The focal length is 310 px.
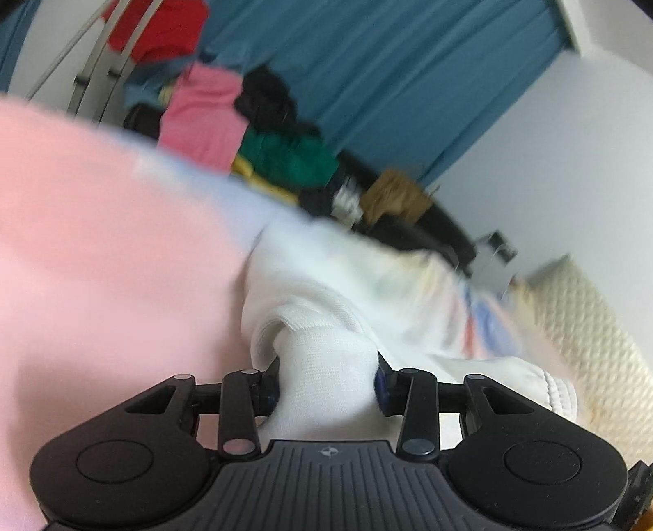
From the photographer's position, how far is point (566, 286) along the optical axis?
1.141m

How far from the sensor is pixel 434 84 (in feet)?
4.745

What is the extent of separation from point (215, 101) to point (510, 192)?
153.2 cm

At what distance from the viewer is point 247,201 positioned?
0.389 meters

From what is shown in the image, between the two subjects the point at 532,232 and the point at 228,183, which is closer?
the point at 228,183

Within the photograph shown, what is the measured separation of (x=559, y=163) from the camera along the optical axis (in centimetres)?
128.5

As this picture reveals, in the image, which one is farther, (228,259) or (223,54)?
(223,54)

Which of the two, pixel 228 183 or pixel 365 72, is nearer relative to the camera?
pixel 228 183

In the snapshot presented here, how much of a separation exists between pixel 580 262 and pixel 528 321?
0.502 m

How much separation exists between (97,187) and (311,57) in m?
1.354

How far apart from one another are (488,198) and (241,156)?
4.436 feet

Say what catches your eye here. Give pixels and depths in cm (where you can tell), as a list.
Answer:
- quilted cream pillow (581, 322): 104.2 cm
- white knitted garment (327, 326)

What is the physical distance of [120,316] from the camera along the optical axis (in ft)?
0.573

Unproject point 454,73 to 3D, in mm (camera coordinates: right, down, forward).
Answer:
(725, -1119, 1410)

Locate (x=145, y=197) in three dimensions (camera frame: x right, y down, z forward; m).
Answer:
(-0.181, -0.071, 0.266)

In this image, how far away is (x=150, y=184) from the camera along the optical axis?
28.1 centimetres

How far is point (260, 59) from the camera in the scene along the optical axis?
115.0 cm

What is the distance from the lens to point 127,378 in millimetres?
151
